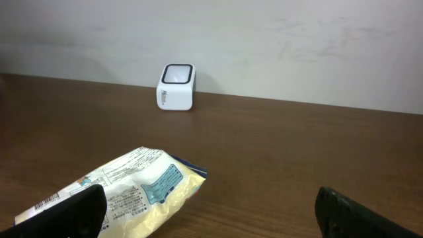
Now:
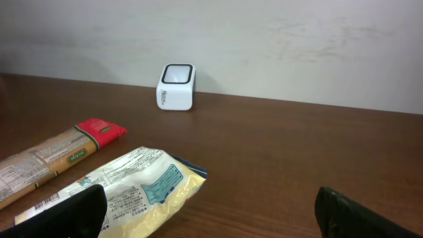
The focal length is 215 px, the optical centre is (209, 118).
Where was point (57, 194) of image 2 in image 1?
[57, 193]
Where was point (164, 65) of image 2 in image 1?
[164, 65]
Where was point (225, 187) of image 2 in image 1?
[225, 187]
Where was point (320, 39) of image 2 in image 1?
[320, 39]
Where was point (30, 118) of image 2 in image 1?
[30, 117]
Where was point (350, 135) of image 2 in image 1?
[350, 135]
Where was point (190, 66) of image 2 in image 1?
[190, 66]
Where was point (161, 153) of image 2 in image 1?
[161, 153]
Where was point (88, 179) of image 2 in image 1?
[88, 179]
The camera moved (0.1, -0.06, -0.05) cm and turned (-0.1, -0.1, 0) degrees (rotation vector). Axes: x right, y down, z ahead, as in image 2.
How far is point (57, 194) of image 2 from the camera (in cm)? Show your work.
Match in image 1: (57, 193)
Lens distortion: small
Corrected for the turn = (57, 193) rotated by (0.1, 0.1, 0) degrees = (58, 192)
Parallax in y = 192 - 194 = -2 px, too small to triangulate
Depth by eye ≈ 26.6 cm
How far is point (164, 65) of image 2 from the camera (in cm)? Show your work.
Match in image 1: (164, 65)
Lens distortion: small
Corrected for the turn = (164, 65) rotated by (0.1, 0.1, 0) degrees = (164, 65)
Parallax in x = 164 - 164 = 0 px, too small to triangulate
Depth by eye ≈ 65.5 cm
